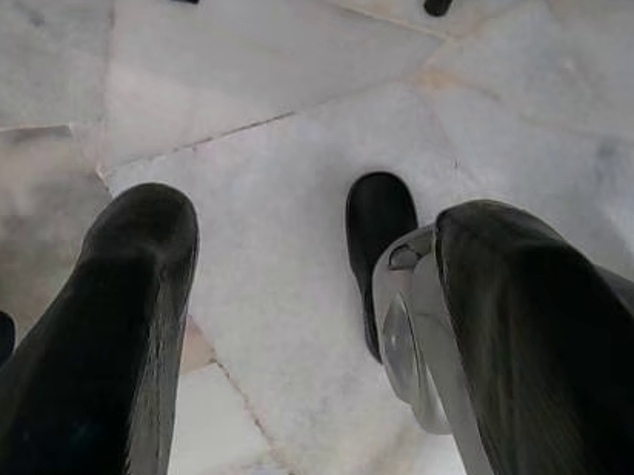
i need the depth for pixel column 26, row 180
Answer in a sentence.
The depth is 64 cm.

Is pixel column 543, row 243 or pixel column 323, row 405 the nearer one? Tell me briefly.
Closer: pixel column 543, row 243

Can you tell how far pixel column 271, row 312 is from the camera? Tell me briefly.
65 cm, roughly.

What's the distance to pixel column 271, row 183 from the camera position? Tell me briefly.
Around 64 cm.

Tell me the distance from the viewpoint to pixel column 396, row 123. Tell me briefly.
Around 63 cm.

